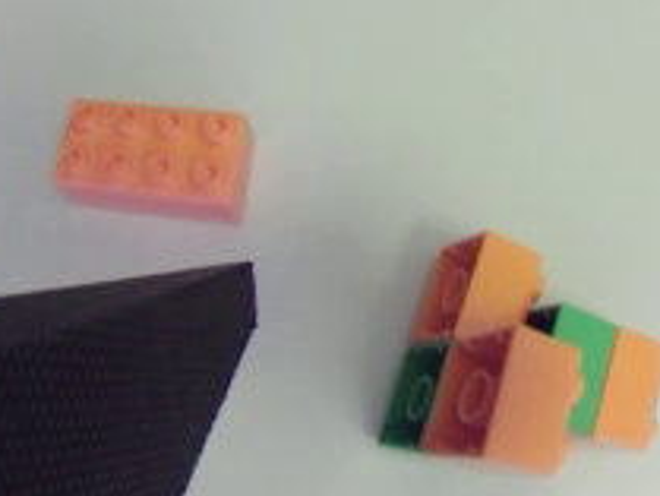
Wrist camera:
### How much farther from the viewer is point (348, 90) than point (541, 494)?
1: 4.7 cm 2: 9.0 cm
1: 4.7 cm

### Please tell me the depth of point (412, 270) as seen from the camera.
1: 15.6 cm 2: 32.9 cm 3: 10.8 cm 4: 22.7 cm
4: 22.7 cm

### Camera distance of point (588, 11)?
1: 25.1 cm 2: 13.5 cm
1: 25.1 cm

### Work out how far point (137, 197) is from the camera's viewpoint.
1: 11.9 cm 2: 22.8 cm 3: 6.2 cm
2: 22.8 cm

### How far into the scene is point (380, 134), counting from the camera?
1: 7.1 cm 2: 24.3 cm 3: 44.9 cm 4: 13.1 cm
2: 24.3 cm

### How far into the scene is point (424, 222), counting from the camera?
1: 23.2 cm 2: 11.2 cm
1: 23.2 cm

